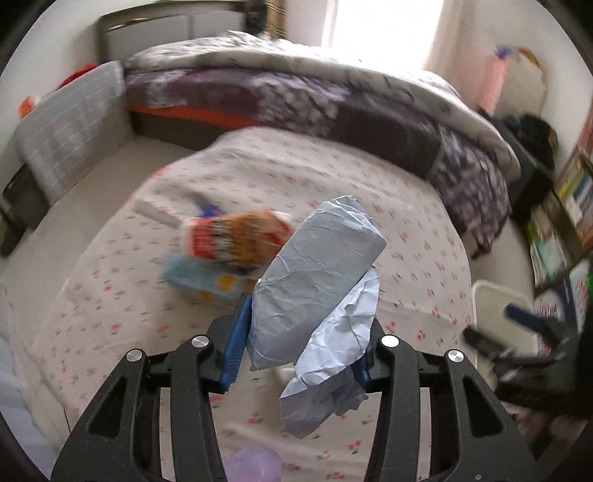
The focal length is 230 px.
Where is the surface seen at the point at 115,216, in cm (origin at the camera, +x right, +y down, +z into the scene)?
(-31.9, -4.6, 30.8)

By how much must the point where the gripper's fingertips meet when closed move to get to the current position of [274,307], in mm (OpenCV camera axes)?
(-9, -6, -32)

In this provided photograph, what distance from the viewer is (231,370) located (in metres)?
0.07

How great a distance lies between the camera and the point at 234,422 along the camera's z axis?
17.2 centimetres

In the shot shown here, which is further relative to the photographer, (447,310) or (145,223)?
(145,223)

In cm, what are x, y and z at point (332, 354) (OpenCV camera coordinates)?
(1.2, 3.8, 7.1)

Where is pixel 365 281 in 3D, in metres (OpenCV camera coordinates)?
(0.029, 0.016, 0.093)

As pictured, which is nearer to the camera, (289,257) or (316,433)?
(289,257)

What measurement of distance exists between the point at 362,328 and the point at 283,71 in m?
0.82

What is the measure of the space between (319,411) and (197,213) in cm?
31.8

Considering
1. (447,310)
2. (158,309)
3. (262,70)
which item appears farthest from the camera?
(262,70)

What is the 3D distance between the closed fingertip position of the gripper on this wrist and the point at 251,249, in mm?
86

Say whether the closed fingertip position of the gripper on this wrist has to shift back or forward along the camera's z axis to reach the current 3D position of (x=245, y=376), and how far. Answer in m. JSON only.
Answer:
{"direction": "forward", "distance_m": 0.075}

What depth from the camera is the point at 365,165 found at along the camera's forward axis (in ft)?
1.45

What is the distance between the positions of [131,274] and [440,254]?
18.63 inches

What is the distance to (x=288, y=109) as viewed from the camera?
21.33 inches

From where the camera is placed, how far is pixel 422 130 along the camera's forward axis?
44.4cm

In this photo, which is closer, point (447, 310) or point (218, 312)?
point (218, 312)

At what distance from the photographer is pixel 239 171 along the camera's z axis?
1.298 feet

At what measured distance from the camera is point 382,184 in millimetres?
408

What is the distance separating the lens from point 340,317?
80mm

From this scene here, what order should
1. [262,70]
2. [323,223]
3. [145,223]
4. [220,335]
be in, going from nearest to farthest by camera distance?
[220,335] < [323,223] < [145,223] < [262,70]

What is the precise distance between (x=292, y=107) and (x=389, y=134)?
0.26 metres

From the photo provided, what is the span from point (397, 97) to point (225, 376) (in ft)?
2.34

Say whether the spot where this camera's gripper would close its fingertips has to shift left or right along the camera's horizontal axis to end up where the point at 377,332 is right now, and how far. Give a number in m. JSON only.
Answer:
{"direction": "right", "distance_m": 0.033}

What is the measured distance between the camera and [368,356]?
0.240 ft

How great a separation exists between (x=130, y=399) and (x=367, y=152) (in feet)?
1.93
